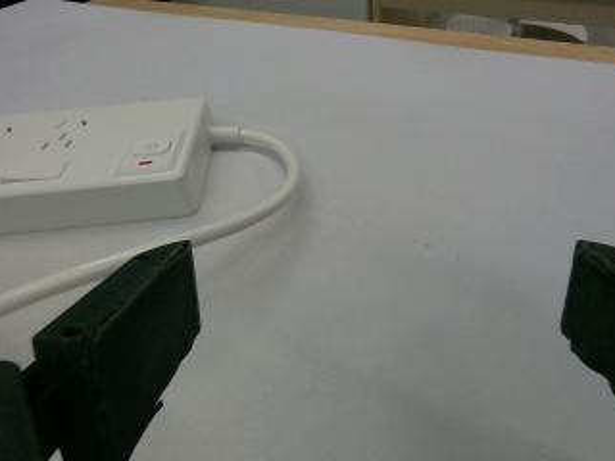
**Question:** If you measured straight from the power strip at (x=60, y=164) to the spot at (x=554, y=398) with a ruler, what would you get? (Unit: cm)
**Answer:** Approximately 25 centimetres

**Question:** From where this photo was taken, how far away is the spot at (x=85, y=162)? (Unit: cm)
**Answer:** Approximately 22 centimetres

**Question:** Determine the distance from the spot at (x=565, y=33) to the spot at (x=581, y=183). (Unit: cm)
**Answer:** Approximately 184 centimetres

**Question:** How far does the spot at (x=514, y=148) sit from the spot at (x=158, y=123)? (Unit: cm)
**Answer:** Approximately 21 centimetres

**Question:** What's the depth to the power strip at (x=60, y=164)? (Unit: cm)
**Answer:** Approximately 22 centimetres

